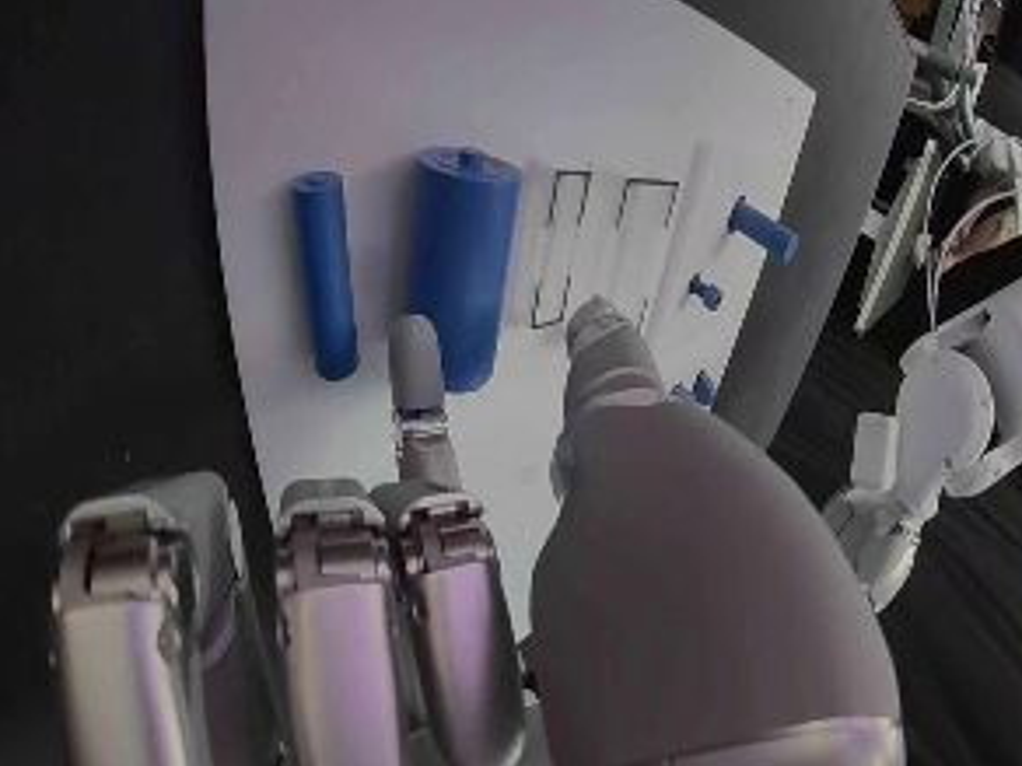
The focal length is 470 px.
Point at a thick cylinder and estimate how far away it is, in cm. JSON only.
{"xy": [463, 243], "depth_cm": 13.2}
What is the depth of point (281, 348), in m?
0.14
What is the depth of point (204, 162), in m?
0.10
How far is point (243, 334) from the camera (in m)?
0.12
